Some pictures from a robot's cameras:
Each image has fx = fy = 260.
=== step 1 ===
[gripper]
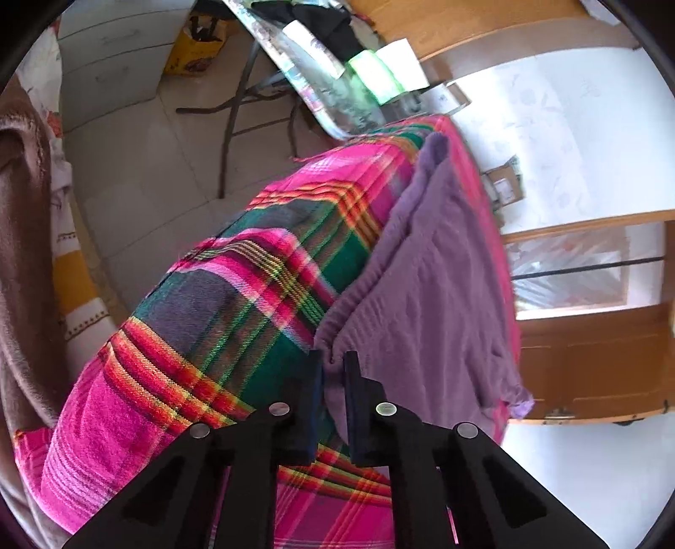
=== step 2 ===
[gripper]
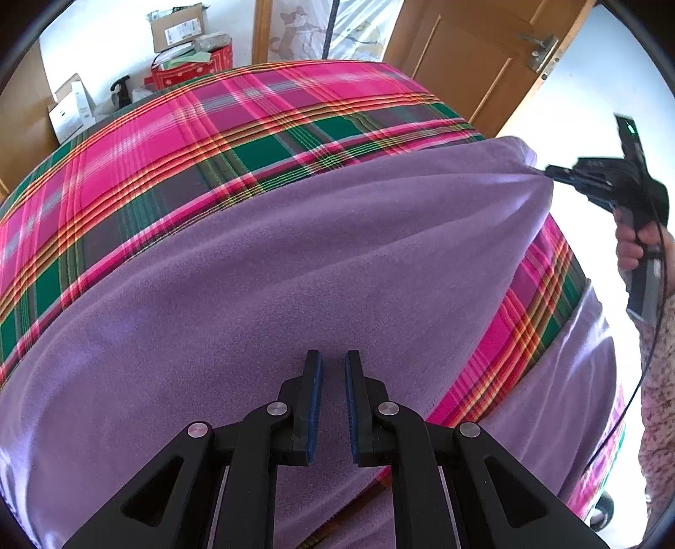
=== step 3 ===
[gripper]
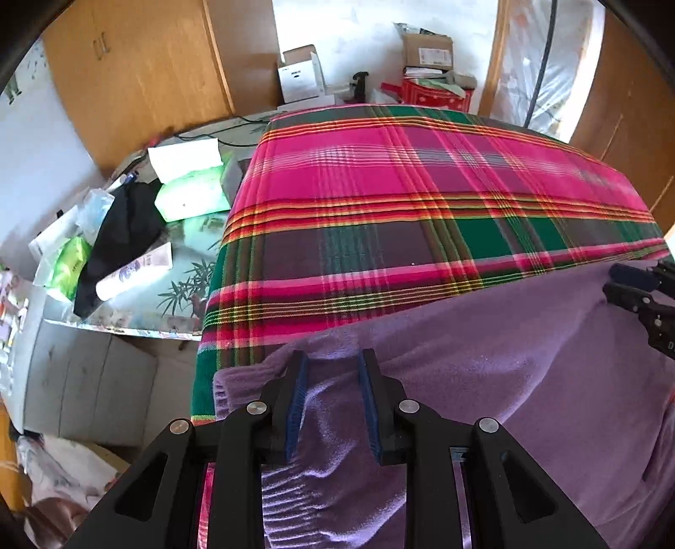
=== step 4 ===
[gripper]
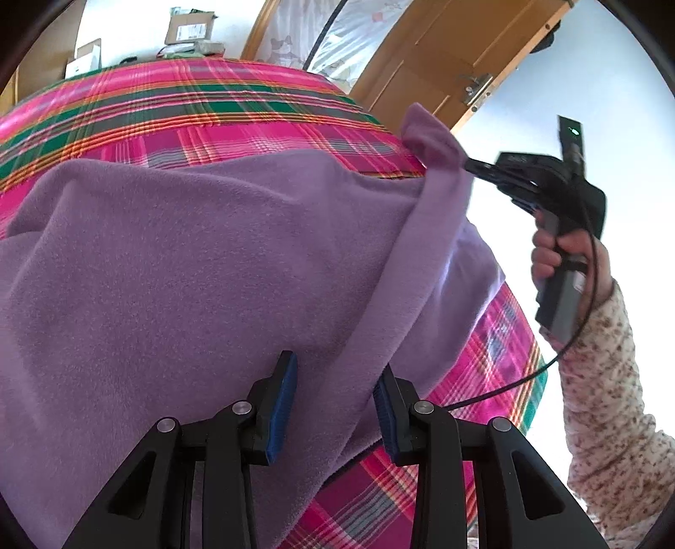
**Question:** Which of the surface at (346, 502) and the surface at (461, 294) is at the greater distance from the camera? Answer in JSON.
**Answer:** {"answer": "surface at (461, 294)"}

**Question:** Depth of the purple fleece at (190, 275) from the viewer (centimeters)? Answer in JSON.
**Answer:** {"answer_cm": 10.8}

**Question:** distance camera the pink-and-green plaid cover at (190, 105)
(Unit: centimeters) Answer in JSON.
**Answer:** {"answer_cm": 20.4}

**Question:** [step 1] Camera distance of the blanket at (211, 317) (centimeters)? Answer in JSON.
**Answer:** {"answer_cm": 9.9}

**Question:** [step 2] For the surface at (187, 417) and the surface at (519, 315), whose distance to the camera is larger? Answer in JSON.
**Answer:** {"answer": "surface at (519, 315)"}

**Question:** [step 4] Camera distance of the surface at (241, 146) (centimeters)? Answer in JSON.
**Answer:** {"answer_cm": 20.1}

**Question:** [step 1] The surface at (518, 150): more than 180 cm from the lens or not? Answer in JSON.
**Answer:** {"answer": false}

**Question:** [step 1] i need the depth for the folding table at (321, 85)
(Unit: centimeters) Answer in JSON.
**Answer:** {"answer_cm": 34.3}

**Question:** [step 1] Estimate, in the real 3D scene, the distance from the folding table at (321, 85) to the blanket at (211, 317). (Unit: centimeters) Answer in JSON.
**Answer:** {"answer_cm": 43.8}

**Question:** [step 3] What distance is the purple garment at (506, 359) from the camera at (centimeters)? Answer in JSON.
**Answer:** {"answer_cm": 11.5}

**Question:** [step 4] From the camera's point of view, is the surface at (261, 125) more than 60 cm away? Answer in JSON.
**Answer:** {"answer": false}

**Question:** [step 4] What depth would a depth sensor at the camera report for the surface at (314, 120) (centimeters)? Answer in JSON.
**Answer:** {"answer_cm": 29.2}

